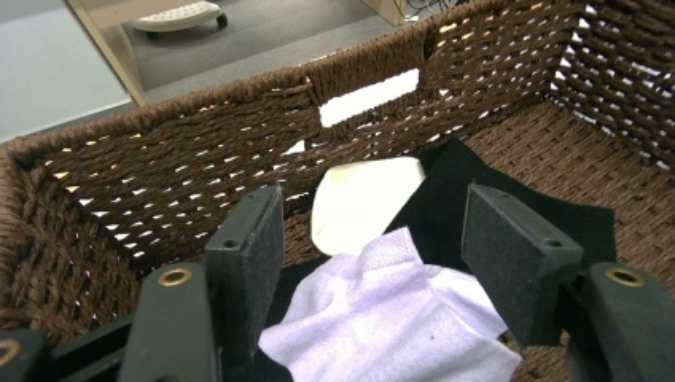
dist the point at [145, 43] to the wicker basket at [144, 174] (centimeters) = 189
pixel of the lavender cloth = [390, 317]
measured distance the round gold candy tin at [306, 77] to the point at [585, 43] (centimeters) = Round gold candy tin not visible.
